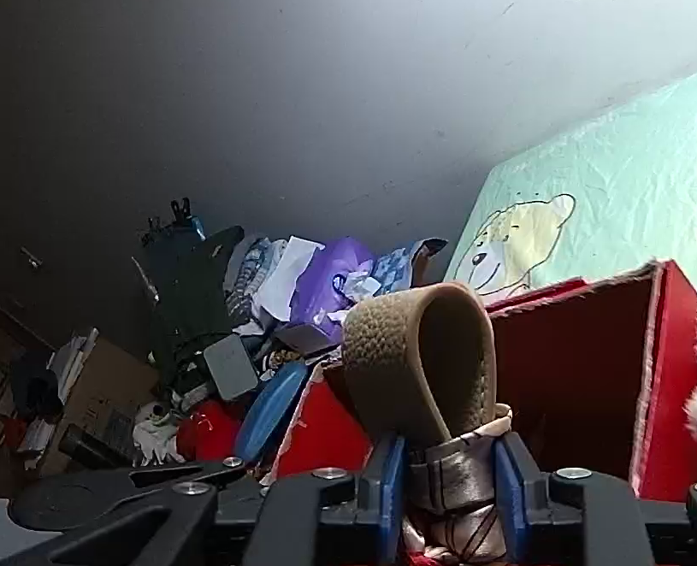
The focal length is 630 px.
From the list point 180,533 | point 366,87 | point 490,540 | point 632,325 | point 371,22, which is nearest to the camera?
point 180,533

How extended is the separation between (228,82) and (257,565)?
913 millimetres

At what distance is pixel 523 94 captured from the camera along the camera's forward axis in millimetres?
711

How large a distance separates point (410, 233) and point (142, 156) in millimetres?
533

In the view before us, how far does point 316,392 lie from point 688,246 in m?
0.313

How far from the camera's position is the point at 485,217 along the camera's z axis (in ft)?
2.432

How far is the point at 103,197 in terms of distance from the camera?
1337mm

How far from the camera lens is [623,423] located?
38.8 cm

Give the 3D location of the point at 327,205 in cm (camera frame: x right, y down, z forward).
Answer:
(-3.5, -12.6, 103.9)

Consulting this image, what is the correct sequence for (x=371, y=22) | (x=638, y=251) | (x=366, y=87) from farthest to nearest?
1. (x=366, y=87)
2. (x=371, y=22)
3. (x=638, y=251)

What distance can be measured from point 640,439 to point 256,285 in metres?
0.783

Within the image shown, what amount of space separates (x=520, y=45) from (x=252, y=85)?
40.3 cm

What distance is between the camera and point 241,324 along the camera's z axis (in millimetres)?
939

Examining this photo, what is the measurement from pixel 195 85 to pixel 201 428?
51.8cm

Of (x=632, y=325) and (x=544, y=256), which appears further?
(x=544, y=256)

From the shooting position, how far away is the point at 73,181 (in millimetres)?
1341

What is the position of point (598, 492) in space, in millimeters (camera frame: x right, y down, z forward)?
(38, 33, 89)

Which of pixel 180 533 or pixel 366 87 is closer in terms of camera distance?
pixel 180 533

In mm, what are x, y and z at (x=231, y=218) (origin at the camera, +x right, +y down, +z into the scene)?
(-222, -120, 1186)

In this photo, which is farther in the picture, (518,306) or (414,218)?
(414,218)

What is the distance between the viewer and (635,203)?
1.740 feet

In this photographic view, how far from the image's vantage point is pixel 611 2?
0.569 metres

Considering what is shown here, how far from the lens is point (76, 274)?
5.781ft
